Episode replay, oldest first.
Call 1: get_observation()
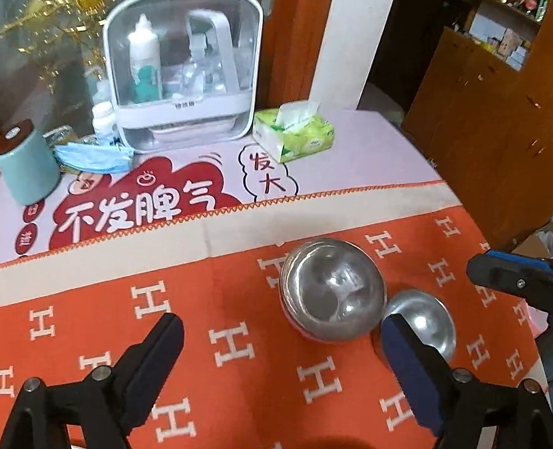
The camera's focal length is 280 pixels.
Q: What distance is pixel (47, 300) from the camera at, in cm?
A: Around 27.6 cm.
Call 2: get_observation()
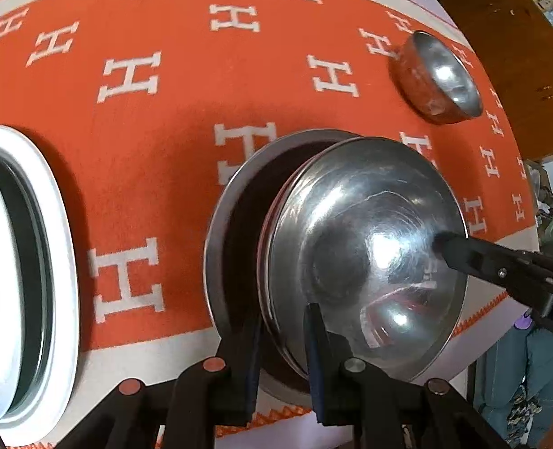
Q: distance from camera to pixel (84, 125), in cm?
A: Around 14.8 cm.
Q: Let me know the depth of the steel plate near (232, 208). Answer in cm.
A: Around 11.9 cm.
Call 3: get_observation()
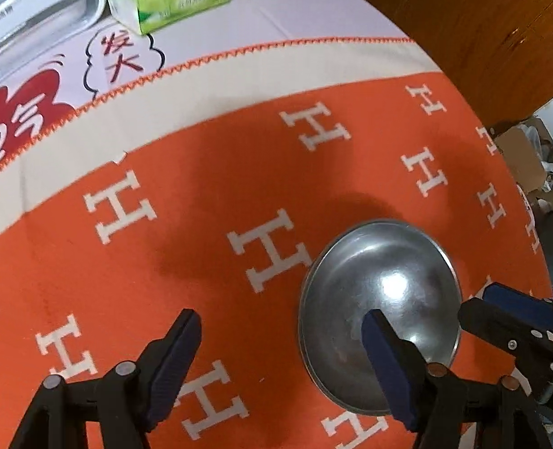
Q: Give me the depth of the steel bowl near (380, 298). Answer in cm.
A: Around 15.4 cm.
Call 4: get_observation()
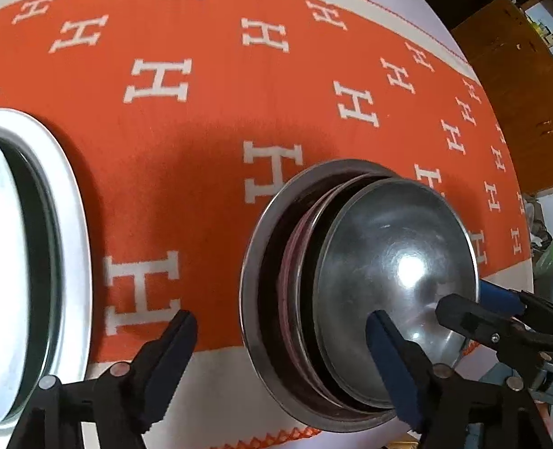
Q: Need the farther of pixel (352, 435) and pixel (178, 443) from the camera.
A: Pixel (352, 435).
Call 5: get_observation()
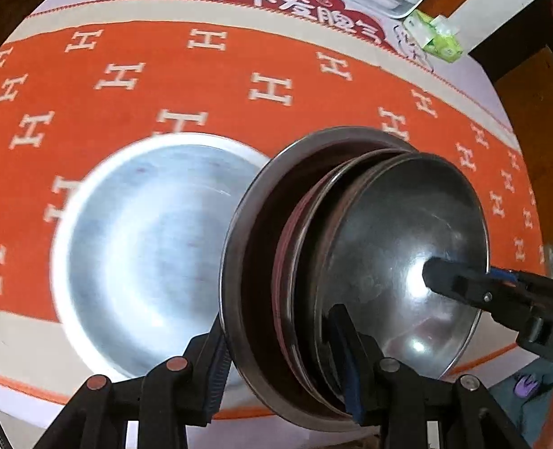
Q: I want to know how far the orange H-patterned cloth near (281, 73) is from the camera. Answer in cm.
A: Around 30.2 cm.
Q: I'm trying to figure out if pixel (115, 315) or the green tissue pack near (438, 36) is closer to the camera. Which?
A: Pixel (115, 315).
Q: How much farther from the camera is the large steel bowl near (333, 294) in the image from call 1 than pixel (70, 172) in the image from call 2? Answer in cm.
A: 17.5 cm.
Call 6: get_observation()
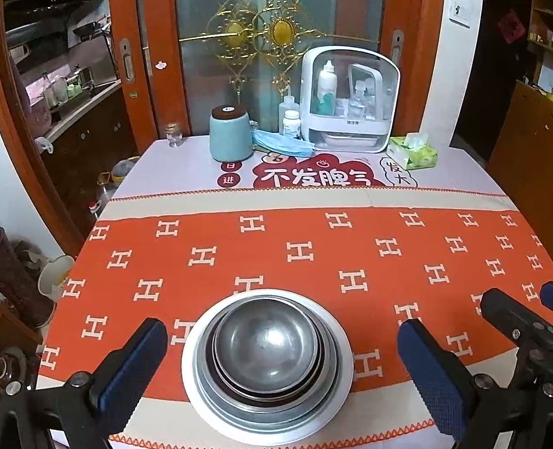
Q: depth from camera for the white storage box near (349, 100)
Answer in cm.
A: Around 70.4 cm.
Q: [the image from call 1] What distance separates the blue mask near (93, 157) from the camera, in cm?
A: Around 40.8 cm.
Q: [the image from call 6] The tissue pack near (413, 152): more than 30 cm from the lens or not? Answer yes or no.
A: Yes.
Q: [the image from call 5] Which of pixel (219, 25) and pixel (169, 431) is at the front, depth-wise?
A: Pixel (169, 431).
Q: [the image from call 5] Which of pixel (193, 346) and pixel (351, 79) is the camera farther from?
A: Pixel (351, 79).
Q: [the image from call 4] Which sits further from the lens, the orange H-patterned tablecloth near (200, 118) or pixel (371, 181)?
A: The orange H-patterned tablecloth near (200, 118).
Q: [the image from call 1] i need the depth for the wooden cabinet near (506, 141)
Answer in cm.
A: Around 123.0 cm.
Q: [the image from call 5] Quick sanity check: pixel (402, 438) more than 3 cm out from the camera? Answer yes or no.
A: Yes.
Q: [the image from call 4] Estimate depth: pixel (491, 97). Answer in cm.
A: Around 131.1 cm.
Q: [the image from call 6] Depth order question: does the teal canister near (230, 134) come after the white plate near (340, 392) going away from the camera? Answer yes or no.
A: Yes.
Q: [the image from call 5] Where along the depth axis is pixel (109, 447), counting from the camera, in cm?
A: Around 4.3 cm.
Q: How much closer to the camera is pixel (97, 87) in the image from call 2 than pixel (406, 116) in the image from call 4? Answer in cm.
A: 11.1 cm.
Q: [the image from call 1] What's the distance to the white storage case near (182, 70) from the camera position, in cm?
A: Around 40.5 cm.
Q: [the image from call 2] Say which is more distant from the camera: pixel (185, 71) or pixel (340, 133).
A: Pixel (185, 71).
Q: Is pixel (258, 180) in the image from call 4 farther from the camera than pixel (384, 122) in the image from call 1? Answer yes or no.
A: No.
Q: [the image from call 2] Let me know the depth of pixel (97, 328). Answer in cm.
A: Around 13.1 cm.
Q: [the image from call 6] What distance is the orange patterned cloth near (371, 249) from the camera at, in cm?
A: Around 49.8 cm.
